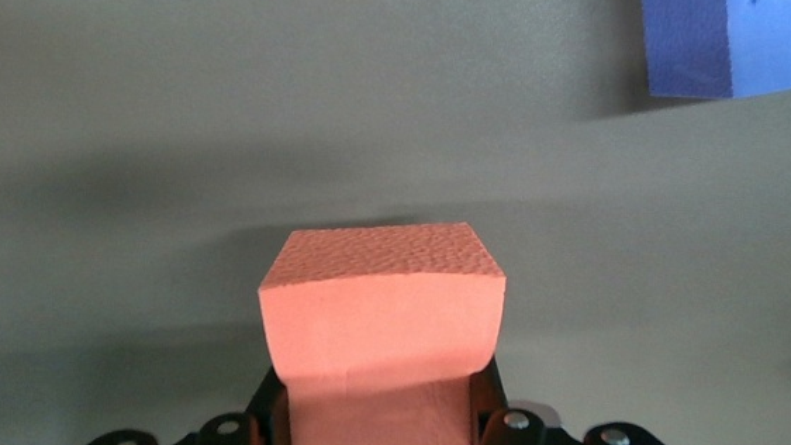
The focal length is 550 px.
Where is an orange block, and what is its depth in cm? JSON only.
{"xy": [382, 317], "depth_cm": 13.1}
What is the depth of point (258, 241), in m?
0.243
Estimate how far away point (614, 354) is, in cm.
25.9
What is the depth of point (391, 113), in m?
0.236
